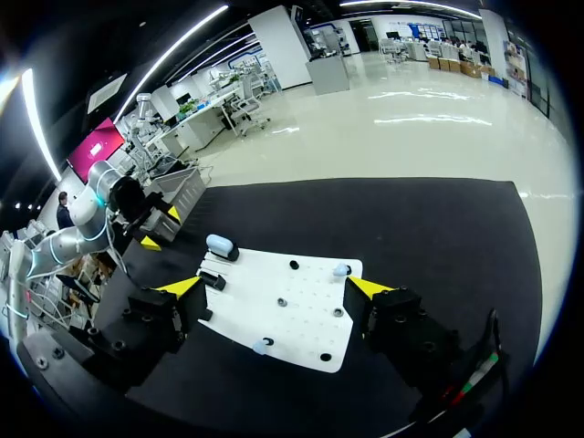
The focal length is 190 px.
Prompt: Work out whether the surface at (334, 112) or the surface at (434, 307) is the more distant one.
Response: the surface at (334, 112)

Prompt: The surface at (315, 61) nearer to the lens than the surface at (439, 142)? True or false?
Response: false

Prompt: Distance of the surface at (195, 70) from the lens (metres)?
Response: approximately 4.45 meters

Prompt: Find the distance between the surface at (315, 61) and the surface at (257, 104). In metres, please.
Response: approximately 1.52 meters

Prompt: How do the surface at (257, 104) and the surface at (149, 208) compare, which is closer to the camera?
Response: the surface at (149, 208)

